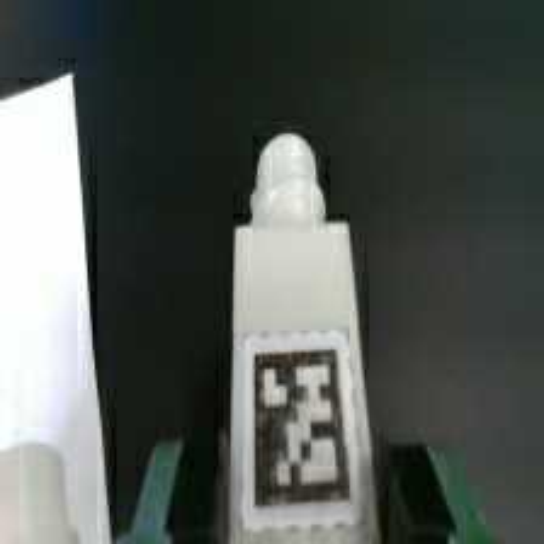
> Range to the spot at pixel (x=202, y=105) (millimetres)? Tell me briefly.
Estimated at 165 mm.
> What depth does the camera see the spot at pixel (x=280, y=387) at (millimetres)? Tell me briefly.
Somewhere near 78 mm.
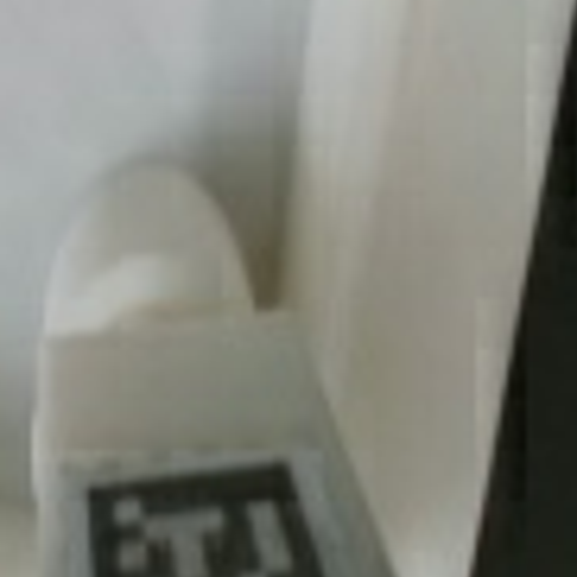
> Range to the spot at pixel (x=421, y=168) (millimetres)? Tell me briefly.
Estimated at 132 mm.
> What depth does the camera see the spot at pixel (x=466, y=339) at (millimetres)? Tell me briefly.
Somewhere near 137 mm.
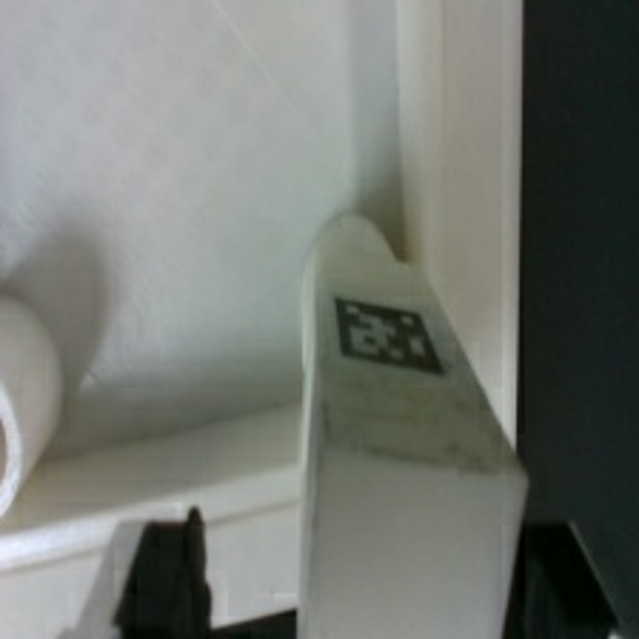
> Range to the spot at pixel (x=258, y=161) (millimetres)? Tell me briefly.
Estimated at 142 mm.
> What depth does the camera see the spot at pixel (x=423, y=78) at (millimetres)? Tell me briefly.
Somewhere near 116 mm.
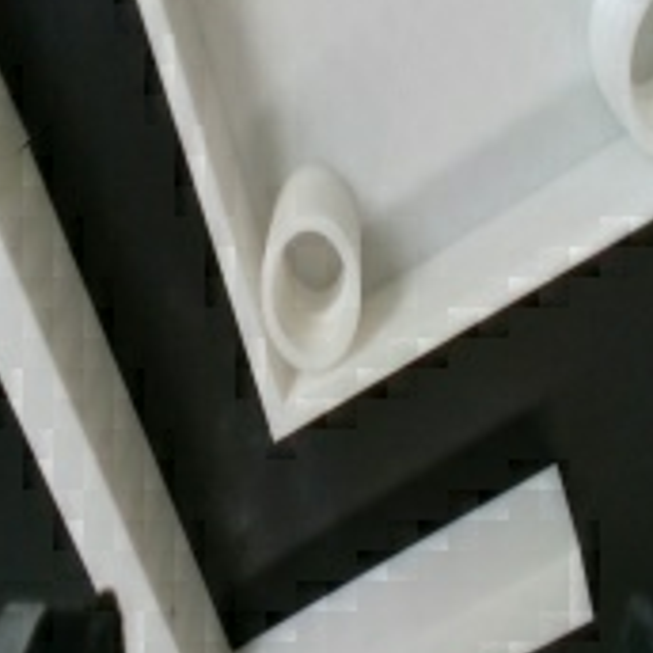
> Range to the spot at pixel (x=651, y=17) (millimetres)? Tell me briefly.
Estimated at 188 mm.
> What depth does the camera see the spot at pixel (x=411, y=529) at (millimetres)? Tell me briefly.
Somewhere near 250 mm.
